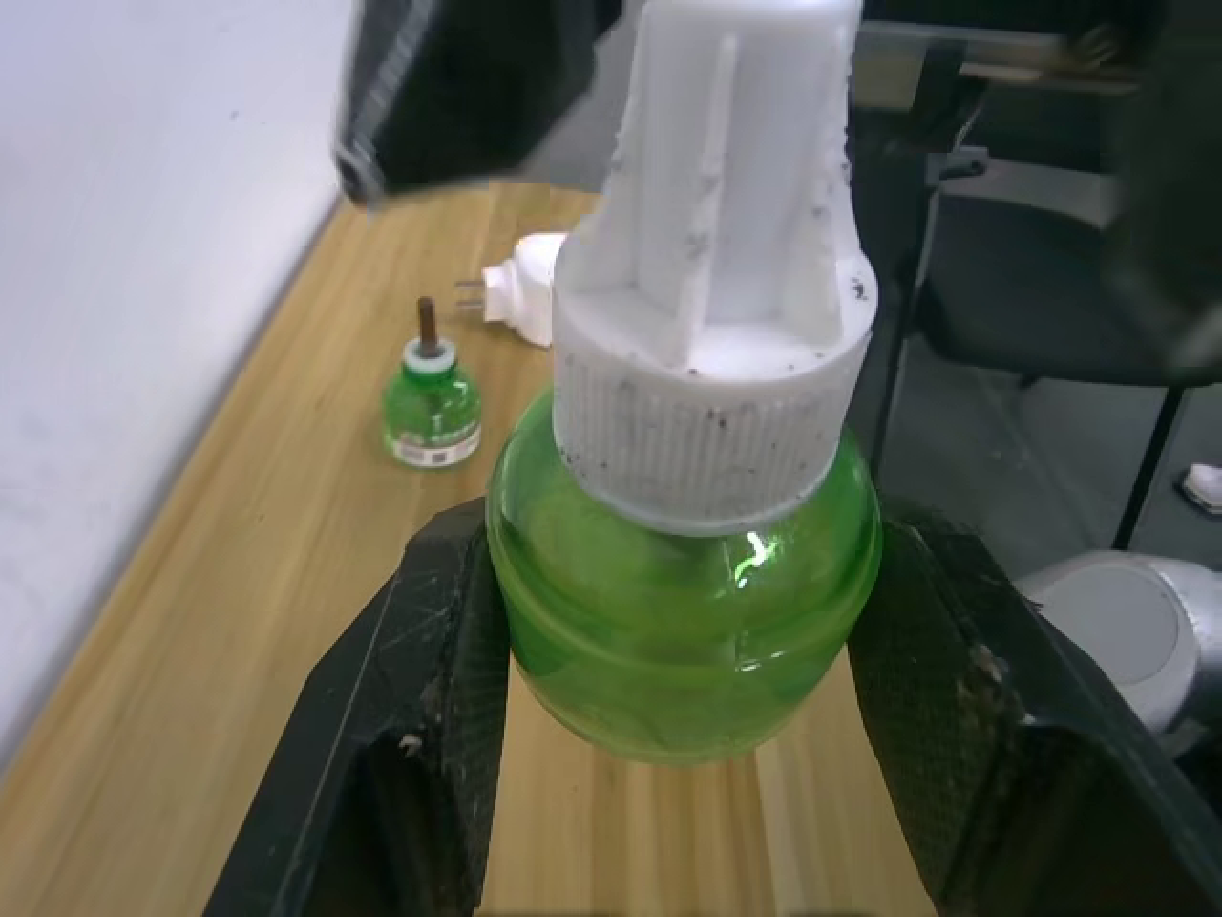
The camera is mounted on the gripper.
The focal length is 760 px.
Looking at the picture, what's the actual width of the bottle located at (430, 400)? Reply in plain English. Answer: Approximately 3.6 cm.
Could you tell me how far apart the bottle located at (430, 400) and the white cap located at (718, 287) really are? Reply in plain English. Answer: It's about 28.8 cm.
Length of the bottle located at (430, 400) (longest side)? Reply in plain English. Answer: I'd guess 7.7 cm.
